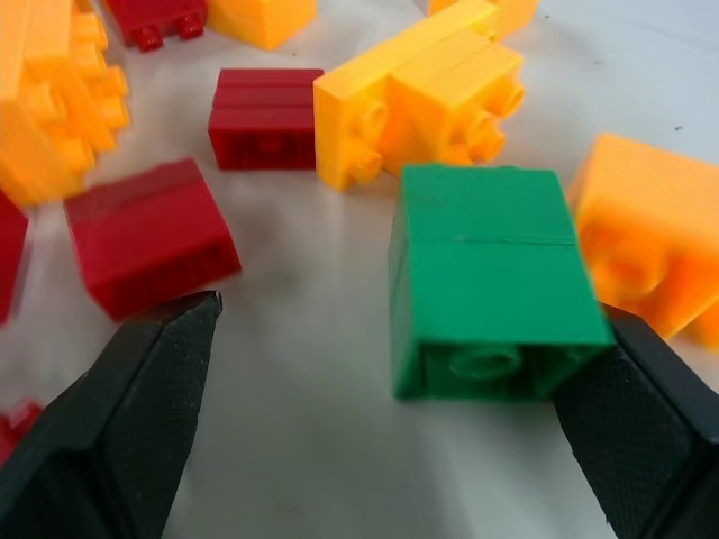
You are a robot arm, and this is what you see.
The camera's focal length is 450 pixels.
The spot at pixel 53,381 is at a depth of 0.091 m.
The Euclidean distance from the green block at 492,282 to the spot at pixel 637,401 measures 0.027 m.
The depth of the green block at 492,282 is 0.075 m.
